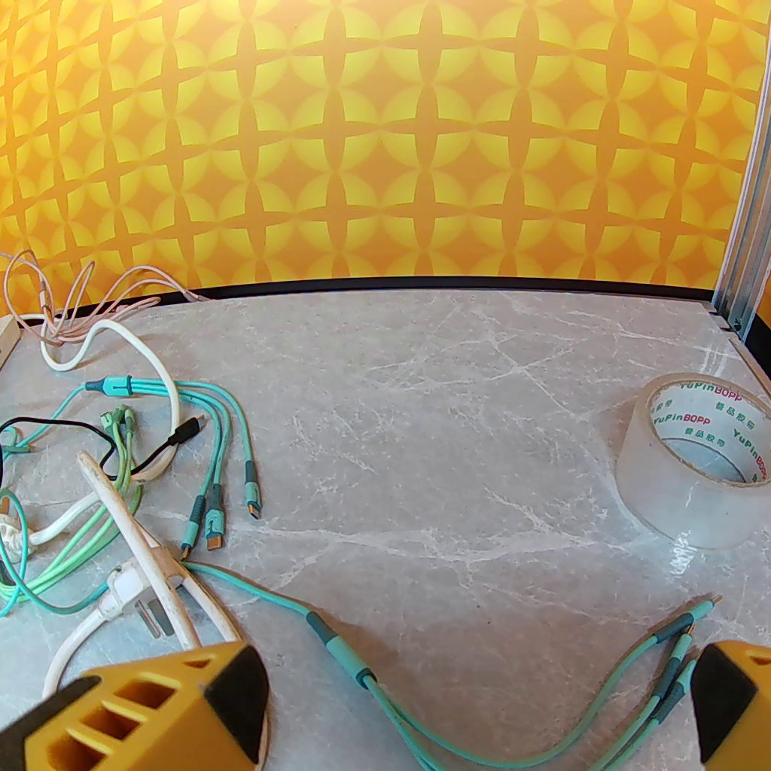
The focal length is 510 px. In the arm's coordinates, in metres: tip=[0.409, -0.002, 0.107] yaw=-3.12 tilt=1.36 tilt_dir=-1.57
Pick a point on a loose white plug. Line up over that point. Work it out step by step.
Loose white plug: at (135, 590)
Spot straight below the gripper: (450, 754)
Gap right in the image ≈ -0.131 m
Gap up in the image ≈ 0.041 m
Image right, in the arm's axes = (cos(yaw), sin(yaw)) = (cos(-3.12), sin(-3.12)) = (-1.000, -0.022)
Image up, in the arm's axes = (-sin(yaw), cos(yaw)) = (0.022, -1.000)
Move = gap right × image right + gap up × image up = -0.131 × (-1.000, -0.022) + 0.041 × (0.022, -1.000) = (0.132, -0.038) m
Goal = tip + move = (0.409, -0.002) + (0.132, -0.038) = (0.541, -0.040) m
Length of the move = √(0.132² + (-0.038)²) = 0.137 m
Lined up before the move (within 0.02 m)? 0.137 ≥ 0.02, so no
